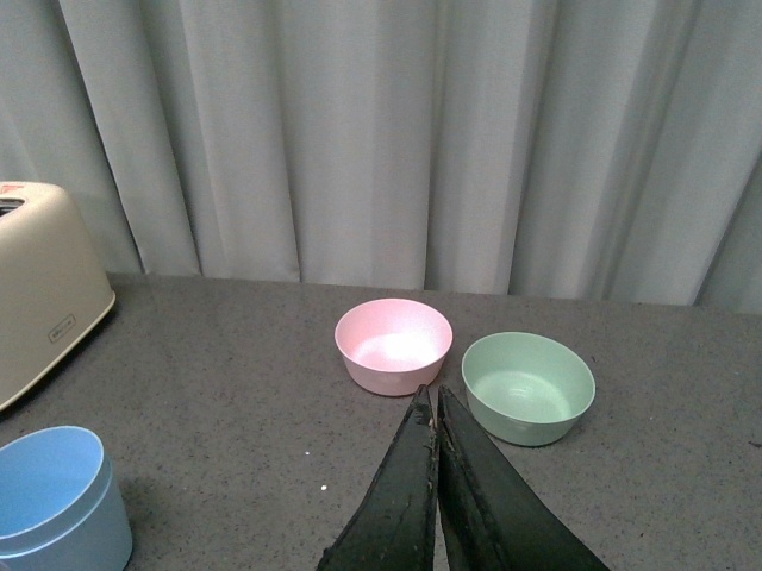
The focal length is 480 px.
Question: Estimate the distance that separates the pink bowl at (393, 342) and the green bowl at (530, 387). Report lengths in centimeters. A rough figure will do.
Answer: roughly 15 cm

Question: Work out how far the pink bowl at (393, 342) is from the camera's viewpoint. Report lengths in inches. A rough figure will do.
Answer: roughly 21 in

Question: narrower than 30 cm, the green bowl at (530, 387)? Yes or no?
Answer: yes

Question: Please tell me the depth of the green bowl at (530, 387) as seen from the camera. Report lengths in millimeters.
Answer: roughly 477 mm

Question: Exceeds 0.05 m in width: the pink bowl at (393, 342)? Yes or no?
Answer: yes

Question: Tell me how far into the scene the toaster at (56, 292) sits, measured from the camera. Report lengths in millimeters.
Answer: roughly 488 mm

